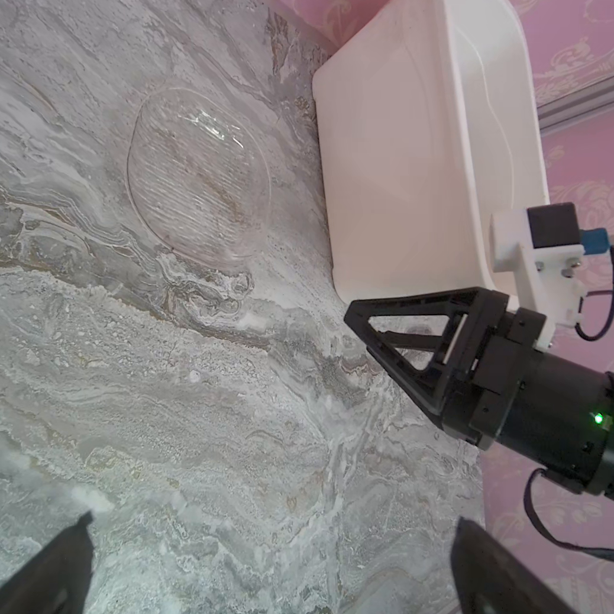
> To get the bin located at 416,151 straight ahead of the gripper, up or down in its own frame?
up
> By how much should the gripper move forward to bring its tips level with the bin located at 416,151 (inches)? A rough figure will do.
13
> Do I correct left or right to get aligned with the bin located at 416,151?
right
